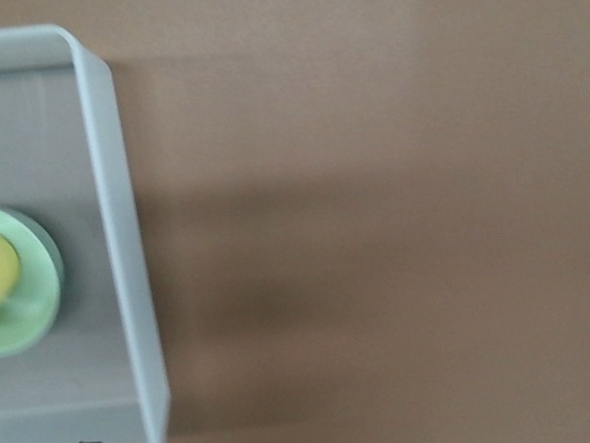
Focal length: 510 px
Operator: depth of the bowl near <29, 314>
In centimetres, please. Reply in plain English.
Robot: Relative to the camera, the bowl near <29, 314> sits at a depth of 39.2 cm.
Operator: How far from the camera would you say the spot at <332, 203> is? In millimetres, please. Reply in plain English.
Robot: The spot at <332, 203> lies at roughly 437 mm from the camera.
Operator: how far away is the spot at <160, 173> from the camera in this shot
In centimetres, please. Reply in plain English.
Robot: Seen from the camera, the spot at <160, 173> lies at a depth of 41.9 cm.
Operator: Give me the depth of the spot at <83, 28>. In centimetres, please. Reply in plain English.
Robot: Along the camera's viewing axis, the spot at <83, 28> is 38.9 cm out.
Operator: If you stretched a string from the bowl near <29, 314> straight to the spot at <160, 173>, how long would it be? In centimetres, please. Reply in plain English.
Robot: The distance from the bowl near <29, 314> to the spot at <160, 173> is 15.1 cm.
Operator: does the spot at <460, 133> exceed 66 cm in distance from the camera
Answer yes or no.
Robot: No.
